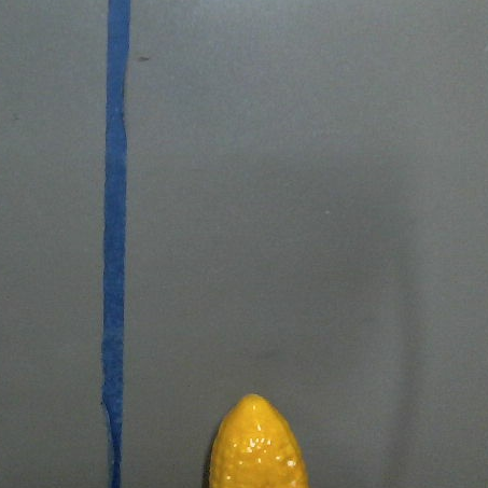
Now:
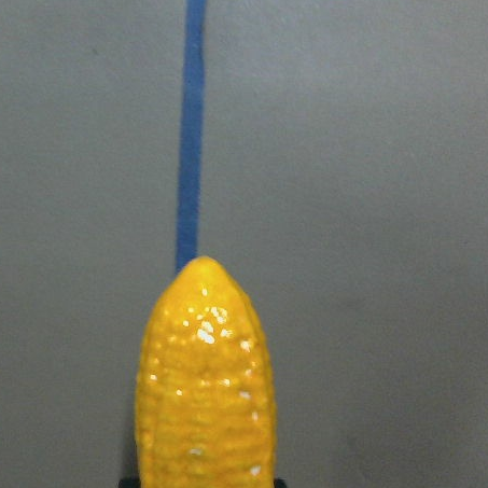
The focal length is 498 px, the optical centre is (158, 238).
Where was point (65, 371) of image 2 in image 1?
[3, 431]
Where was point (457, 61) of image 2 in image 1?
[365, 122]
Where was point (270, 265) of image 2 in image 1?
[196, 321]
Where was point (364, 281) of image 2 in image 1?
[283, 333]
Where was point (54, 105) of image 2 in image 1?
out of view
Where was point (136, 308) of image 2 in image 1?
[69, 368]
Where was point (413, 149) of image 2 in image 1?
[325, 207]
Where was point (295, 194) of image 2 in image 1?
[217, 253]
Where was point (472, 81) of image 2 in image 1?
[379, 140]
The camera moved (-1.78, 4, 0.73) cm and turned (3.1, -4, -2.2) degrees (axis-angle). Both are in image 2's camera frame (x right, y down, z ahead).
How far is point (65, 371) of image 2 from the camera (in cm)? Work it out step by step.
In image 1: (3, 431)
Lens distortion: small
With the camera's turn undone = (3, 431) rotated by (-3.1, 4, 2.2) degrees = (30, 453)
Shift in y = 453 - 371 = 82 px
Pixels from centre = 453 - 238 = 215 px
Depth = (focal length · move down - pixels from centre · move ahead) / shift = (498 · 4 - 215 · 0.73) / 82 = (1992 - 156.95) / 82 = 1835.05 / 82 = 22.4 cm
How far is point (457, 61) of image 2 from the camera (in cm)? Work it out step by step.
In image 1: (365, 122)
Lens distortion: small
With the camera's turn undone = (365, 122) rotated by (-3.1, 4, 2.2) degrees = (408, 156)
Shift in y = 156 - 61 = 95 px
Pixels from centre = 156 - 238 = -82 px
Depth = (focal length · move down - pixels from centre · move ahead) / shift = (498 · 4 - (-82) · 0.73) / 95 = (1992 - (-59.86)) / 95 = 2051.86 / 95 = 21.6 cm
